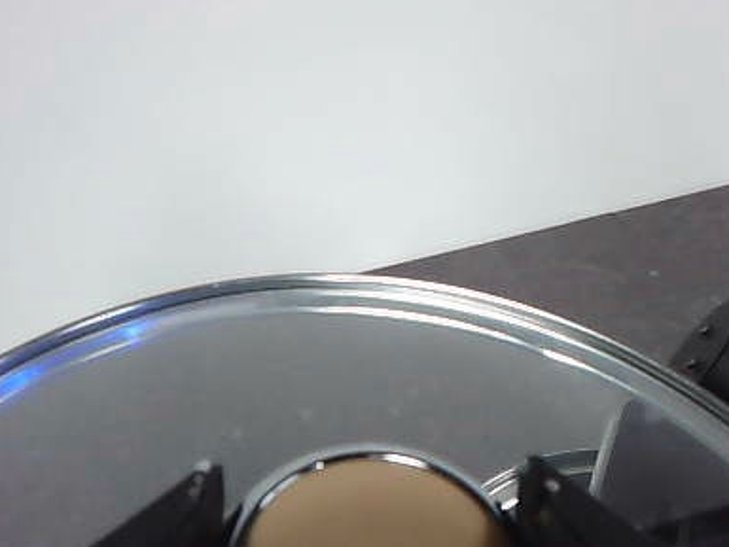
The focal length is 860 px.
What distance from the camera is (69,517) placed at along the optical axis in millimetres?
198

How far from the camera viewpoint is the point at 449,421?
8.38 inches

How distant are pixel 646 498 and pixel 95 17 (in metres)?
0.694

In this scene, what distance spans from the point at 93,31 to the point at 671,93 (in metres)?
0.596

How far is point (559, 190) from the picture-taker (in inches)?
38.39

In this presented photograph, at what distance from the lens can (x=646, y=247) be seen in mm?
934

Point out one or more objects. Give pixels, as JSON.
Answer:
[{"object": "glass lid", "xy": [322, 373]}]

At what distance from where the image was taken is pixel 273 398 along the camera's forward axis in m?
0.216

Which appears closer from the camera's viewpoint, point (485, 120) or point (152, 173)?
point (152, 173)

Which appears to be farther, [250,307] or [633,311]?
[633,311]

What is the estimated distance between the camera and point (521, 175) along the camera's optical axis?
95.4 centimetres

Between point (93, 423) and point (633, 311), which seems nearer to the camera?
point (93, 423)

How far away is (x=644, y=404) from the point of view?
0.212m

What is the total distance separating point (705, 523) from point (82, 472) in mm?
146

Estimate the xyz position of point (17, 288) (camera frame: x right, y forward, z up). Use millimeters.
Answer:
(-350, 874, -16)

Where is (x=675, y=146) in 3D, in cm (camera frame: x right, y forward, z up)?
(35.1, 98.1, 14.3)

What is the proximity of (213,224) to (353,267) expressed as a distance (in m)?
0.166

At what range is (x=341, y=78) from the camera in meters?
0.847
